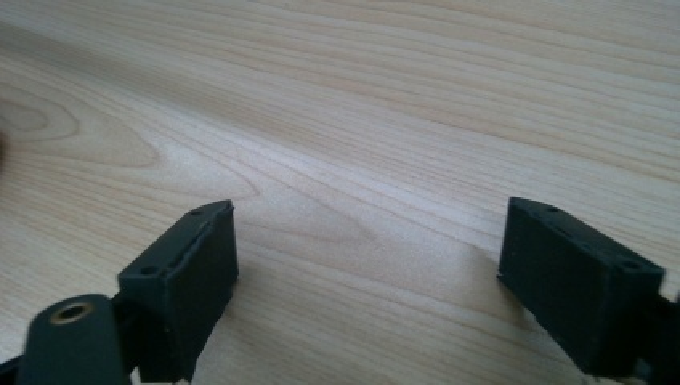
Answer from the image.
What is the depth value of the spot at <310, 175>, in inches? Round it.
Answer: approx. 5 in
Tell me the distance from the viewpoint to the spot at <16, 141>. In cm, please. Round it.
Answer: approx. 13 cm
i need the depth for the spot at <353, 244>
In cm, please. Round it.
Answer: approx. 11 cm
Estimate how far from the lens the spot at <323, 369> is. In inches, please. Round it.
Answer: approx. 4 in
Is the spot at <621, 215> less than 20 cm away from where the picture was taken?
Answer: yep
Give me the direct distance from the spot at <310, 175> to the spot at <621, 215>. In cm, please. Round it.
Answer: approx. 10 cm
